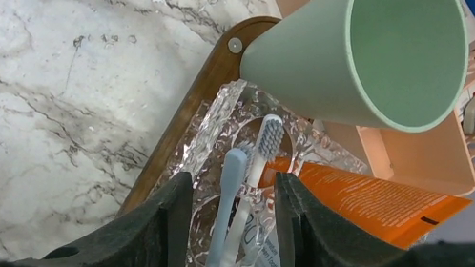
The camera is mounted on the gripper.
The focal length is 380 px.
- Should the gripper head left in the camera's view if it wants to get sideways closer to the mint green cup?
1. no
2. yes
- 1. no
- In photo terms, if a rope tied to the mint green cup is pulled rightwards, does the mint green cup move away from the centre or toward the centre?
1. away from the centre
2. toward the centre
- 1. away from the centre
